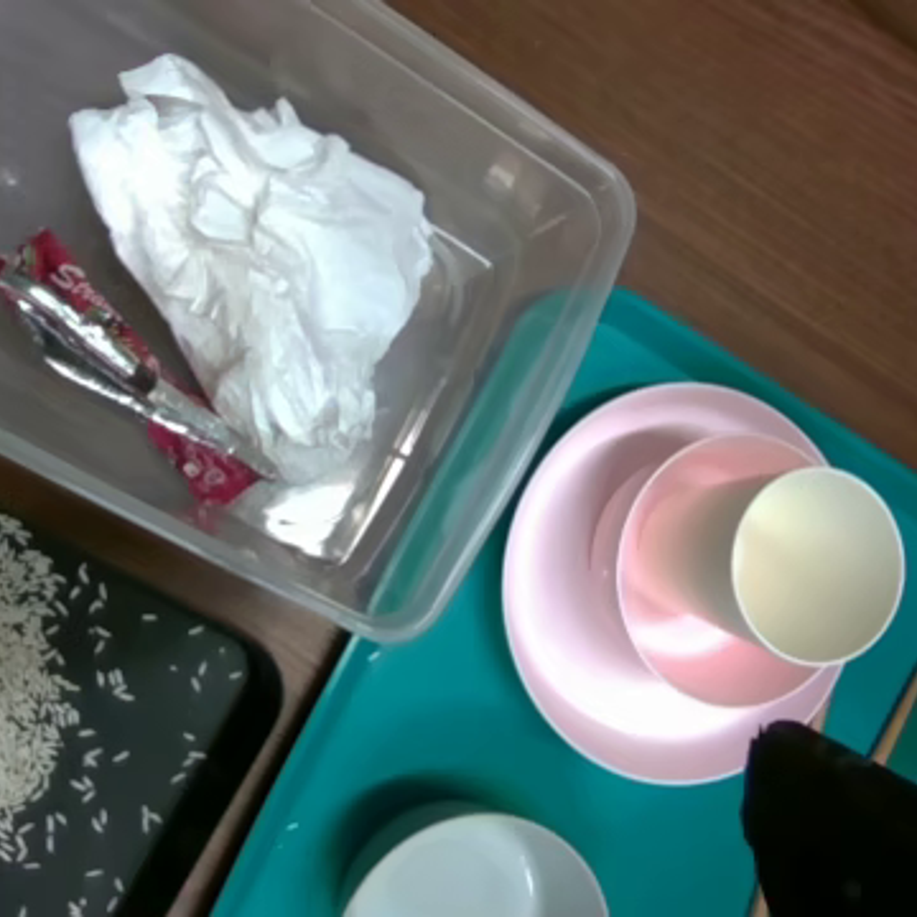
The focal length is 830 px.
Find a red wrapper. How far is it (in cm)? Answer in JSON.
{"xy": [217, 475], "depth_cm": 34.3}
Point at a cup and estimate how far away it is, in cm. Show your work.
Location: (773, 556)
Opposite edges: (731, 632), (809, 463)
Apparent span = √((809 - 731)² + (632 - 463)²) = 186 px
Physical span ≈ 7.1 cm
Distance = focal length · physical span / apparent span = 830 · 7.1 / 186 = 31.7 cm
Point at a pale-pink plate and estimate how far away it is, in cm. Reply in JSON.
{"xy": [661, 737], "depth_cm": 39.4}
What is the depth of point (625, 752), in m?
0.386
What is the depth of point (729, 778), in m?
0.410
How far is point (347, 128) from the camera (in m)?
0.352
